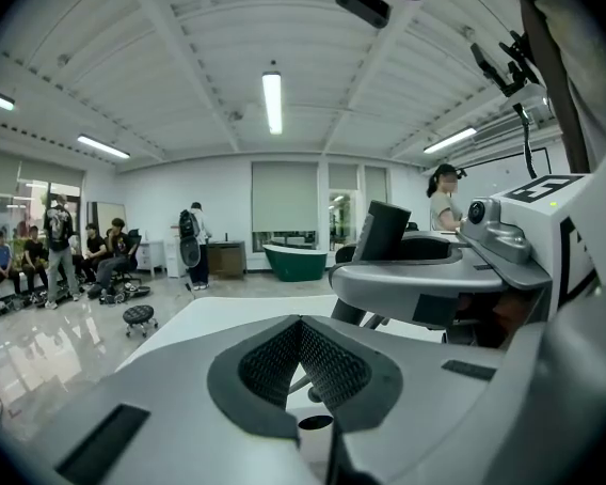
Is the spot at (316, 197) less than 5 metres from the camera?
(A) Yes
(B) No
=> (A) Yes
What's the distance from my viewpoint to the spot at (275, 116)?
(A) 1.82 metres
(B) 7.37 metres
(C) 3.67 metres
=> (A) 1.82 metres
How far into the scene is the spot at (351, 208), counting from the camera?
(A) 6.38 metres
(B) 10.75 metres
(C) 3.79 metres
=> (C) 3.79 metres
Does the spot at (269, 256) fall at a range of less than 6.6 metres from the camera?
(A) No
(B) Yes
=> (B) Yes
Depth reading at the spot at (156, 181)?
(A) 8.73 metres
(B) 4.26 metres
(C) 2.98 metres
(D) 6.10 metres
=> (C) 2.98 metres
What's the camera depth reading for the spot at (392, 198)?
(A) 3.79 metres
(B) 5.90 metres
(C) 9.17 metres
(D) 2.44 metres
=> (A) 3.79 metres
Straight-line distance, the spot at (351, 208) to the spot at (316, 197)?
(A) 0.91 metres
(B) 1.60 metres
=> (A) 0.91 metres
